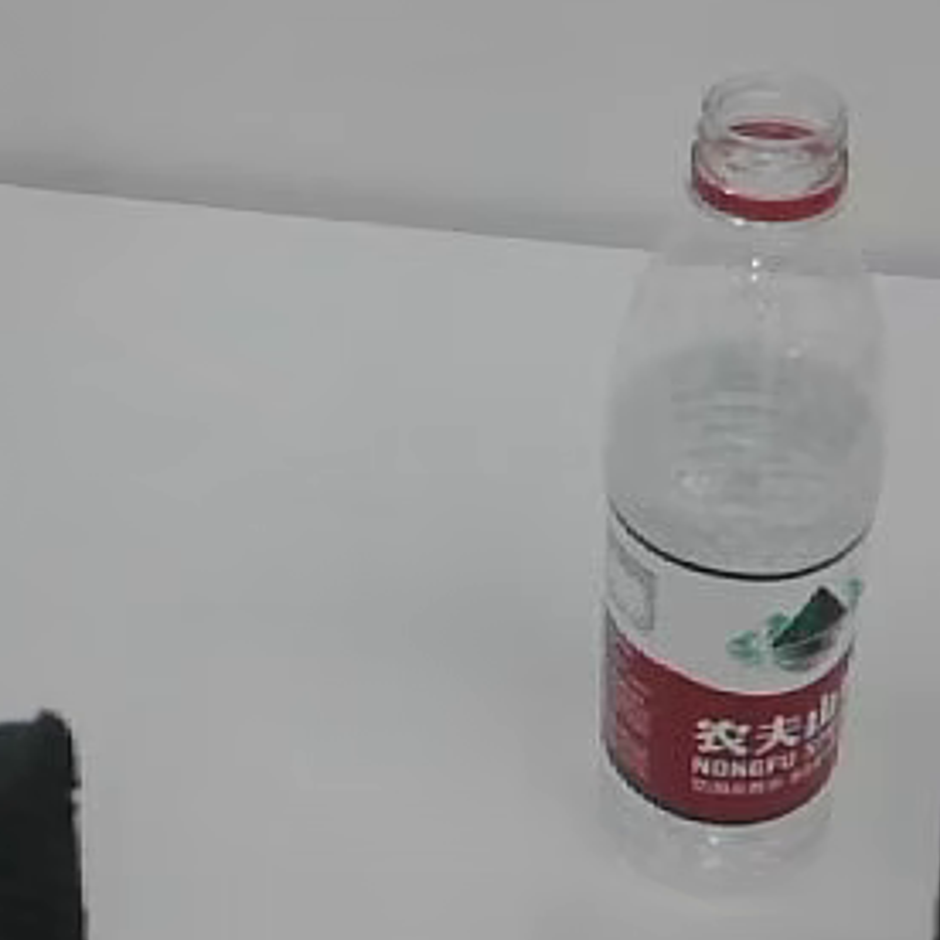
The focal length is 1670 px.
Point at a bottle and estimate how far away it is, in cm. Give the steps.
Pixel: (747, 444)
Opposite edges: (606, 479), (875, 484)
Span in pixels = sqrt((875 - 606)^2 + (484 - 479)^2) = 269 px
Actual span: about 5.9 cm
Distance from the camera = focal length * actual span / span in pixels = 1670 * 5.9 / 269 = 36.6 cm
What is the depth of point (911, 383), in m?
0.615
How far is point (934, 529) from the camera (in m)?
0.557
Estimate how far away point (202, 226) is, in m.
0.696
